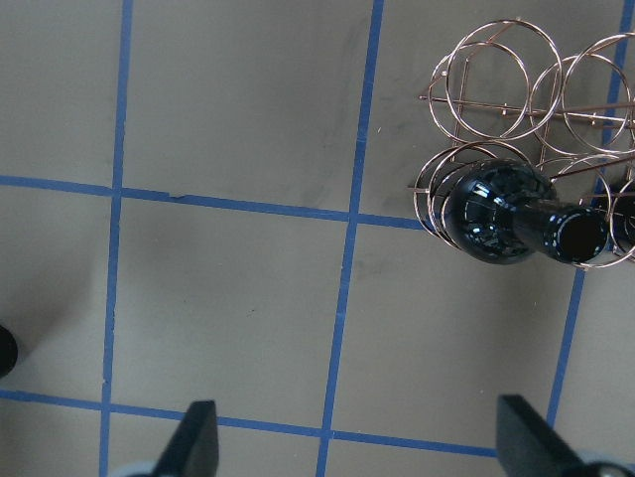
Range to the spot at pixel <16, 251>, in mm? It's about 486 millimetres away.
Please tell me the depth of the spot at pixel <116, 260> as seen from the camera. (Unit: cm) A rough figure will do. The camera is 48 centimetres from the spot at pixel <116, 260>.
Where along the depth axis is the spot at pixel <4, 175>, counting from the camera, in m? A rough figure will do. The camera is 0.47 metres from the spot at pixel <4, 175>.
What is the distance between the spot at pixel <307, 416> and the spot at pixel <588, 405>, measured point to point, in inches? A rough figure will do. roughly 12 inches
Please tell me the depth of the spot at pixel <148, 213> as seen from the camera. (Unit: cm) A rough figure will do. Approximately 48 centimetres.
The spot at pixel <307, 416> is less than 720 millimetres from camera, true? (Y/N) Y.
